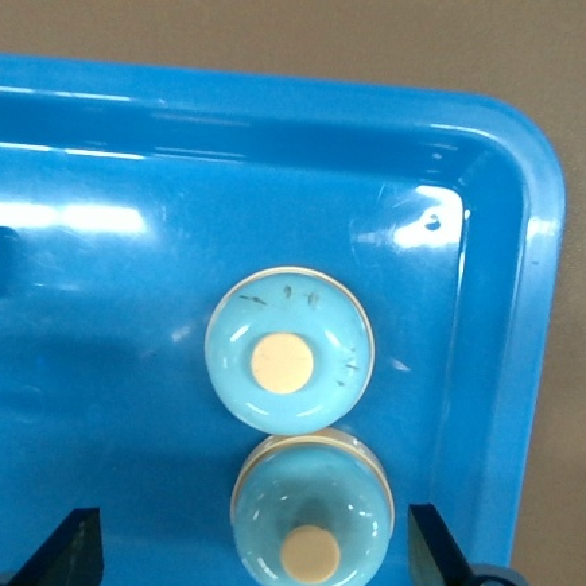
Question: Please check if the fingers are aligned to the cream button within 1 centimetre. Write 1 for yes and 0 for no.
Answer: 0

Question: Along the tool's pointing axis, how far past the tip is the cream button? Roughly is fine. Say it as you would aloud.
Answer: One centimetre

